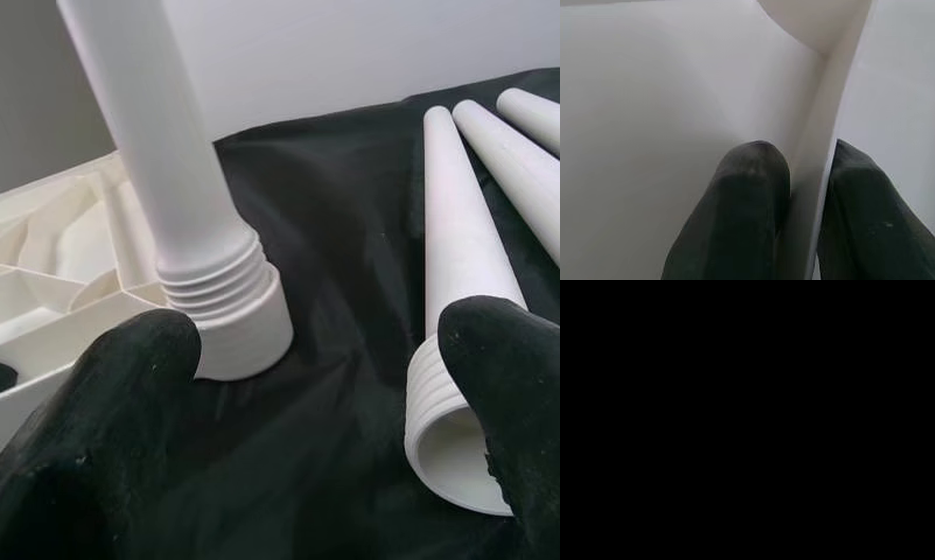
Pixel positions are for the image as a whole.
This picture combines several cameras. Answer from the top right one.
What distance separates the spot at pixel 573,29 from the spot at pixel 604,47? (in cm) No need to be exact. 1
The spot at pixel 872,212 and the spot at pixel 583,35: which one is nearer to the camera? spot at pixel 872,212
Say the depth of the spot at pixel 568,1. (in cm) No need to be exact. 12
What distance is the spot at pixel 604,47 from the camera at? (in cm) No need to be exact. 12
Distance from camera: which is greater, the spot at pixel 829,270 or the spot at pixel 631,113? spot at pixel 631,113
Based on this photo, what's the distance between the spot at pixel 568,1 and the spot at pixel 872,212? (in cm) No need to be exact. 10
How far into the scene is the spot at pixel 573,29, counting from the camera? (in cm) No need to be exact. 12
